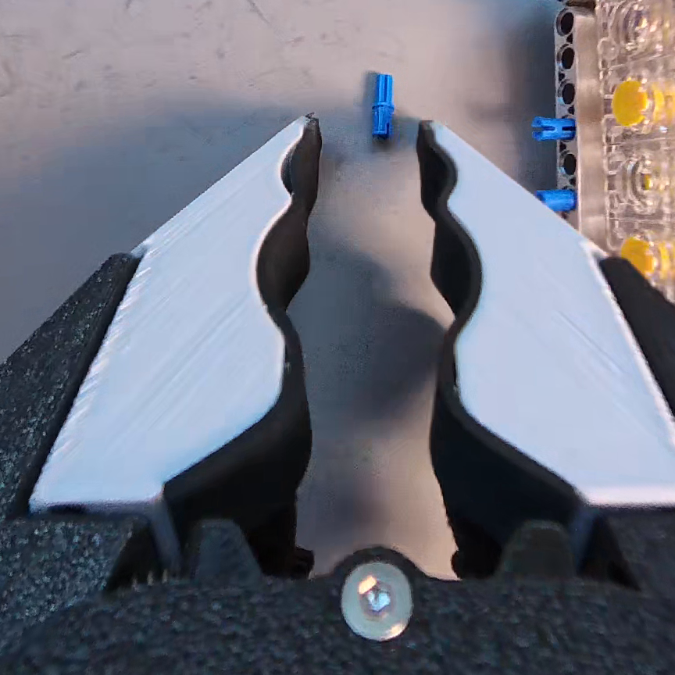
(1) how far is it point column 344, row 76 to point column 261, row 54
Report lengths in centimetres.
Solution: Approximately 2.2 cm.
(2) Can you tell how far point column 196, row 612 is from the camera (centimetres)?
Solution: I'd say 5.8 cm.
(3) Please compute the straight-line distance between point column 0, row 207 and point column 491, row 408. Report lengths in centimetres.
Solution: Roughly 14.0 cm.
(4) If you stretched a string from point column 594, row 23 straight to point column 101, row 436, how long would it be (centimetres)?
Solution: ~12.6 cm
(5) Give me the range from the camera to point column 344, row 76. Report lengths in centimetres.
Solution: Looks like 14.8 cm.
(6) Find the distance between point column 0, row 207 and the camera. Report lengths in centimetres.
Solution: It's roughly 16.1 cm from the lens.
